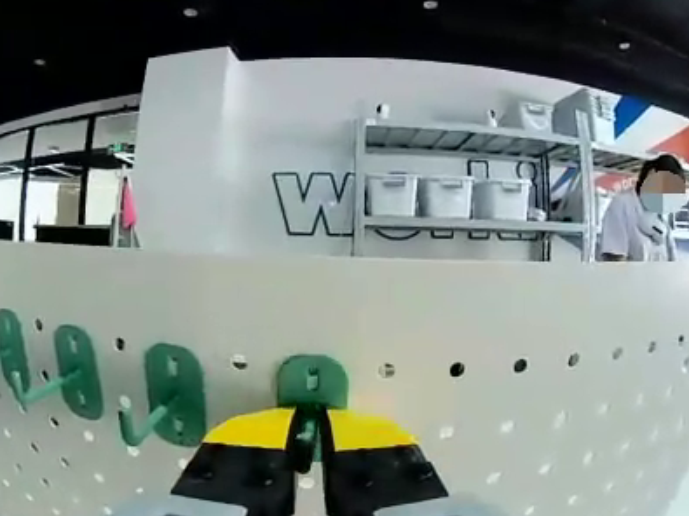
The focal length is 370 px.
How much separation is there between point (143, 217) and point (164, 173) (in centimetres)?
35.5

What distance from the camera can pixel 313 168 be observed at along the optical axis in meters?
2.604

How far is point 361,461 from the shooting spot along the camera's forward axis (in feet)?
0.265

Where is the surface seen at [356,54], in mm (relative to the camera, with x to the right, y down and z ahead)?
(131, -1593, 2603)

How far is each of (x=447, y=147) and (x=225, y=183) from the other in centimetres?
160.5

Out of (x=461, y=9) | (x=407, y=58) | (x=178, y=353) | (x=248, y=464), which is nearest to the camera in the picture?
(x=248, y=464)

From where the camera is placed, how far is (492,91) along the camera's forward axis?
2570 mm

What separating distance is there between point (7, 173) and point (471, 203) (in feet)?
16.702

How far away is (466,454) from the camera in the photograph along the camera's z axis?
0.125m

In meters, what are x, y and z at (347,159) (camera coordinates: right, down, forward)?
(0.033, -0.708, 2.603)

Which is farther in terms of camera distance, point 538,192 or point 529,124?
point 538,192

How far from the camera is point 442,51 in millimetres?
2488

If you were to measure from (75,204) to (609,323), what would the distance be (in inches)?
167.72

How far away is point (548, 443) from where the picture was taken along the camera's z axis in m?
0.125

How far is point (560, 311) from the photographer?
12.2 cm

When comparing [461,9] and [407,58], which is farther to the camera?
[407,58]

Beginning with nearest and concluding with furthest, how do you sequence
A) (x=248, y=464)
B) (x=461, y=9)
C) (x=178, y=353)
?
1. (x=248, y=464)
2. (x=178, y=353)
3. (x=461, y=9)

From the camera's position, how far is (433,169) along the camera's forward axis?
262.6 cm

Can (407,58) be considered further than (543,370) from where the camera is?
Yes

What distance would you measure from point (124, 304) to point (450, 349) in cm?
12.1

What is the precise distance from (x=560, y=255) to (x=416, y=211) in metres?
1.379

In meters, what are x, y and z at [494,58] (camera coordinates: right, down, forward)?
(1.259, -1.573, 2.498)

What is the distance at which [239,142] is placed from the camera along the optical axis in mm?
2591
